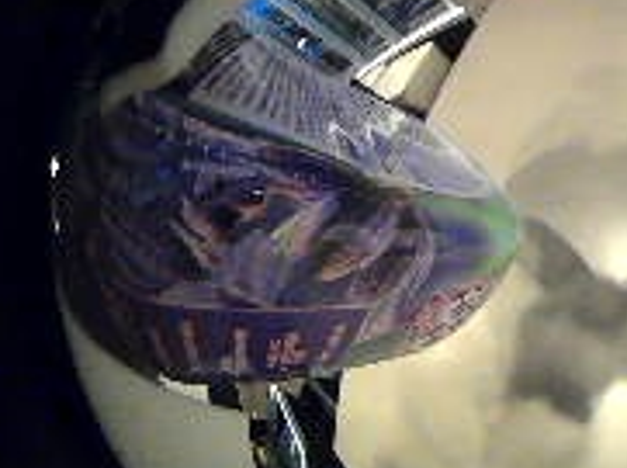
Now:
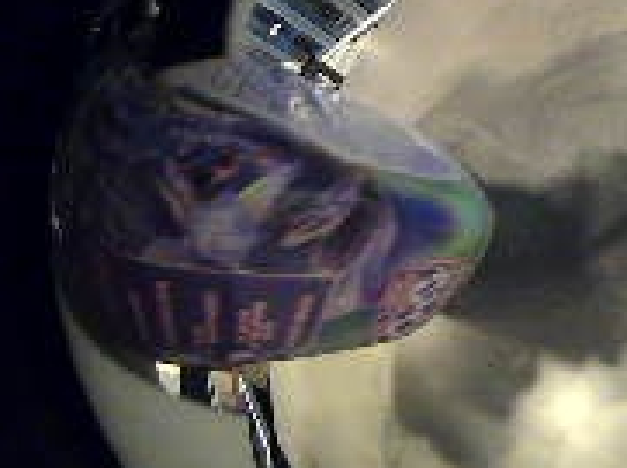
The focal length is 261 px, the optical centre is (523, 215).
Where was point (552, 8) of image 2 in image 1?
out of view
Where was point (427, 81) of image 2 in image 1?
[535, 140]
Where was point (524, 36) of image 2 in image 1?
[622, 118]
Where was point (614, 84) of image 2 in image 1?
out of view
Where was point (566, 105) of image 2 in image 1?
out of view
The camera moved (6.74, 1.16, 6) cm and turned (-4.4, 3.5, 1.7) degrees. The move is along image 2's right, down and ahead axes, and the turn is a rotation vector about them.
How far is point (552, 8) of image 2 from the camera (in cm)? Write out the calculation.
In image 1: out of view, so can't triangulate
Depth ~ 13.8 cm
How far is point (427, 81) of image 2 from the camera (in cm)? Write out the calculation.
In image 1: (535, 140)
Lens distortion: too large to triangulate
Depth ~ 17.8 cm
